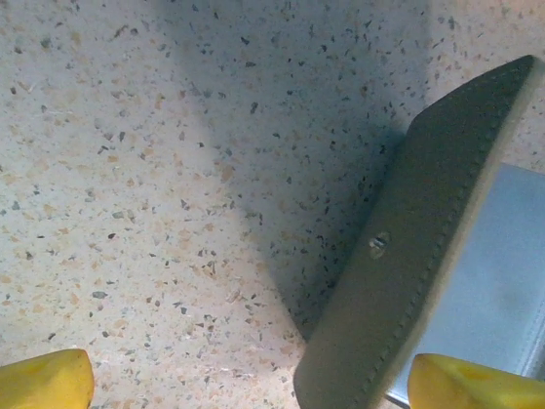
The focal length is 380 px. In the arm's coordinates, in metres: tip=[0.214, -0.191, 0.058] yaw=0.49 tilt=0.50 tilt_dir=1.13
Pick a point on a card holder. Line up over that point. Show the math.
Card holder: at (400, 264)
Spot straight below the gripper: (195, 306)
Gap right in the picture ≈ 0.053 m
Gap up in the picture ≈ 0.021 m
Picture right, in the arm's axes = (cos(yaw), sin(yaw)) = (cos(0.49), sin(0.49)) = (0.882, 0.471)
Picture up, in the arm's axes = (-sin(yaw), cos(yaw)) = (-0.471, 0.882)
Move = gap right × picture right + gap up × picture up = 0.053 × (0.882, 0.471) + 0.021 × (-0.471, 0.882) = (0.037, 0.043) m
Target = tip + move = (0.214, -0.191) + (0.037, 0.043) = (0.251, -0.148) m
Length of the move = √(0.037² + 0.043²) = 0.057 m
Lined up before moving (within 0.02 m)? 0.057 ≥ 0.02, so no
